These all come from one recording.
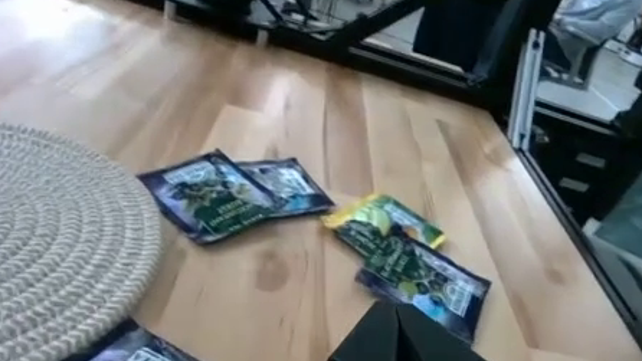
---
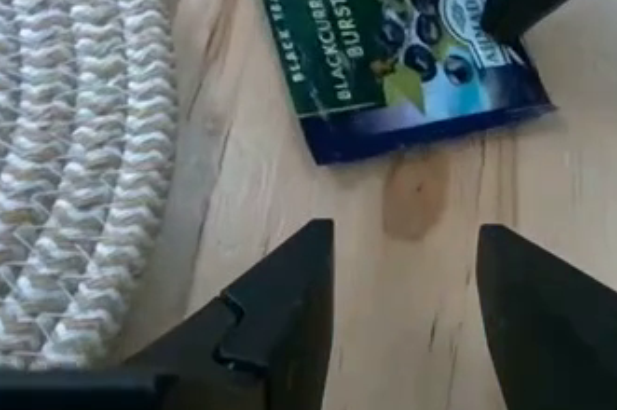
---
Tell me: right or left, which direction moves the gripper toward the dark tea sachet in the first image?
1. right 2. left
2

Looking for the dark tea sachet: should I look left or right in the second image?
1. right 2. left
1

